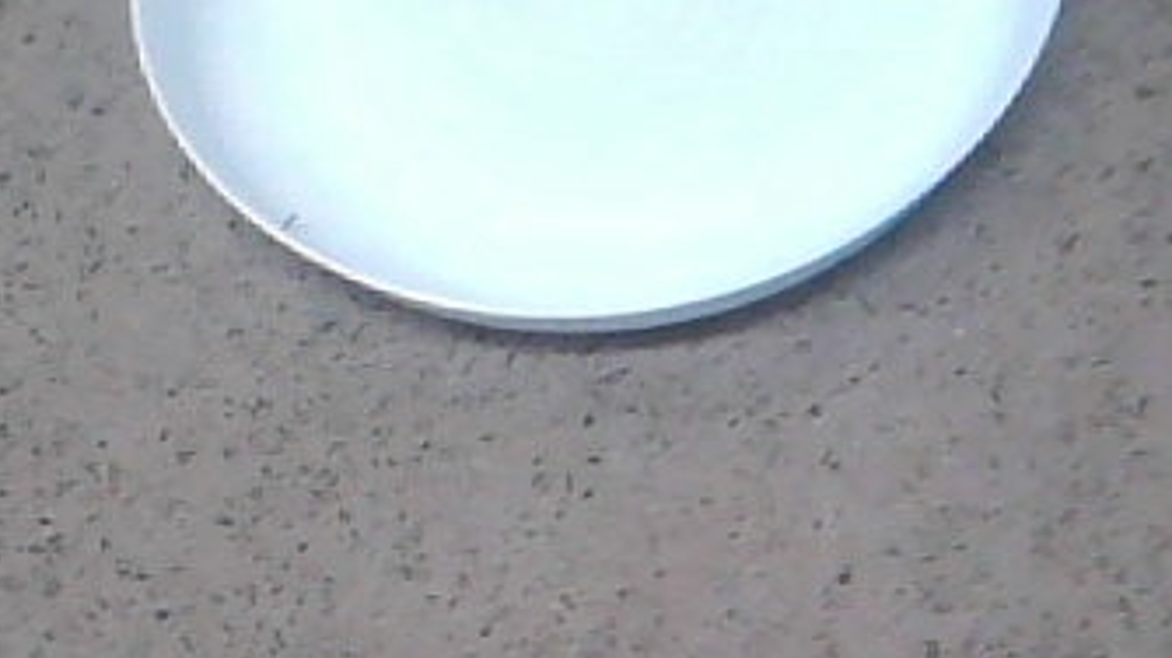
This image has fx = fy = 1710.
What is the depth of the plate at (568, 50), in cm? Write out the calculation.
Actual span ≈ 17.0 cm
Edges: (141, 50), (1040, 50)
Apparent span = 1040 − 141 = 899 px
Distance = focal length × actual span ÷ apparent span = 1710 × 17.0 ÷ 899 = 32.3 cm
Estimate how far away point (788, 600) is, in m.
0.291
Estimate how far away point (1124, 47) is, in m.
0.335
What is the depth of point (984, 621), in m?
0.285
